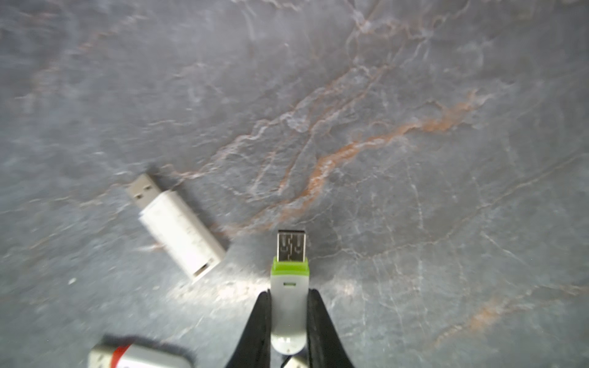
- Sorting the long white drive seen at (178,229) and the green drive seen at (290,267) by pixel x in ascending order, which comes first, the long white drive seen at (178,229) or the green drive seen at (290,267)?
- The long white drive
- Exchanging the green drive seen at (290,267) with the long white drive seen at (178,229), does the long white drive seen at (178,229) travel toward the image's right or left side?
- Right
